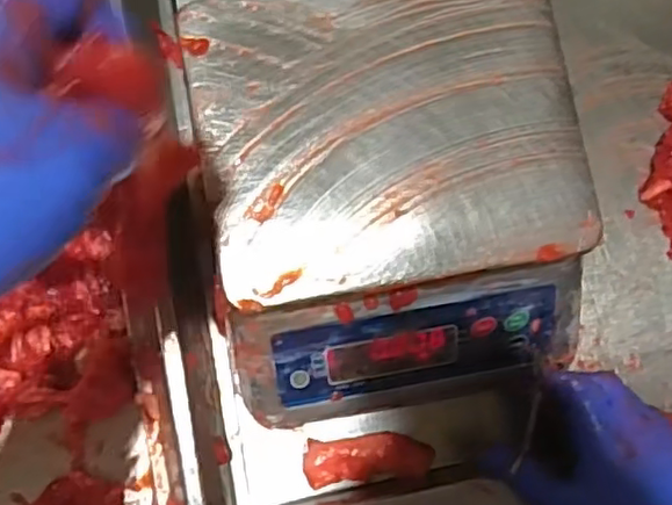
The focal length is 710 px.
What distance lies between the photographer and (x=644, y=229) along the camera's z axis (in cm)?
54.4

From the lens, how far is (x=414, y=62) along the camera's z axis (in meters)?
0.431

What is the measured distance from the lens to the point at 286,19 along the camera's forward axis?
43.2cm

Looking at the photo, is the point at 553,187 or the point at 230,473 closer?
the point at 553,187

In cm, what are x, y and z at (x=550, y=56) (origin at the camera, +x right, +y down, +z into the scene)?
(12.9, -11.6, 43.4)

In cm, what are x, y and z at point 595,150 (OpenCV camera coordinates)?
(20.0, -7.7, 55.3)

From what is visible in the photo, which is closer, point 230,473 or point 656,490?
point 656,490

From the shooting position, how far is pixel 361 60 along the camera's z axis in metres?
0.427

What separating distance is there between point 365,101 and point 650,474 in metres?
0.283

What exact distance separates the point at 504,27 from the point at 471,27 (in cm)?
2.0

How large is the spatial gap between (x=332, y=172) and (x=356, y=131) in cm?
2.9

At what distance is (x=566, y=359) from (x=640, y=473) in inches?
3.36

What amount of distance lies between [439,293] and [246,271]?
0.120m

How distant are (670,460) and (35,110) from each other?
0.416 metres

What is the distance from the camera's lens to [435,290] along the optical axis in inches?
17.18

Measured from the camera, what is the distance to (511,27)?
1.431ft

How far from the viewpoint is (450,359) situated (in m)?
0.465

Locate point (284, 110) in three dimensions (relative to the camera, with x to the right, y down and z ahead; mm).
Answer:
(-30, -81, 418)

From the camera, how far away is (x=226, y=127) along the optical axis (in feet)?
1.349

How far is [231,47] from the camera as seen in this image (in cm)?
42.2
